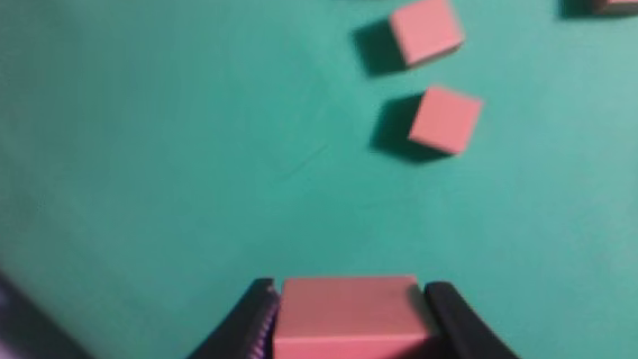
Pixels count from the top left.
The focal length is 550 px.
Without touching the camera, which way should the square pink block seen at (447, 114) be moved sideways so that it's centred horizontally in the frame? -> Left.
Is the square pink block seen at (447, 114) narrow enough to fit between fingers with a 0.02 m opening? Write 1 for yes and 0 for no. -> 0
